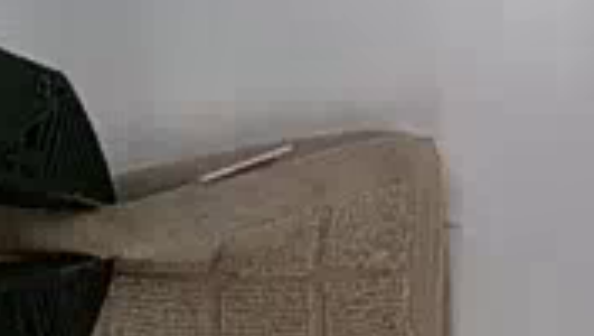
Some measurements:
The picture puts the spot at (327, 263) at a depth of 0.21 metres.
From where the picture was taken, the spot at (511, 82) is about 0.24 metres away.
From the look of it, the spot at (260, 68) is 0.22 metres from the camera.
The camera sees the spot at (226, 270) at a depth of 0.21 metres.
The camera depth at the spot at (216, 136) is 0.22 metres.
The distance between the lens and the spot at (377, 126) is 0.23 metres.
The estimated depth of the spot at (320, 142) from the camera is 0.22 metres.
